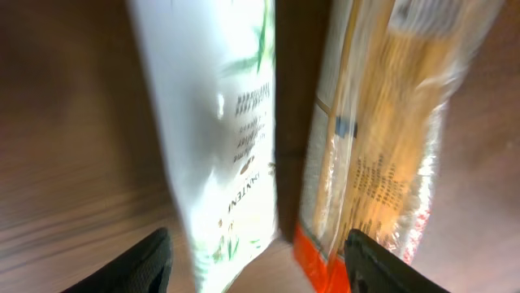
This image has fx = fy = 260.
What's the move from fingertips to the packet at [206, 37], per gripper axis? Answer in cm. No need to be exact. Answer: To touch the packet at [206, 37], the robot must shift its gripper 2 cm to the left, 7 cm up and 6 cm forward.
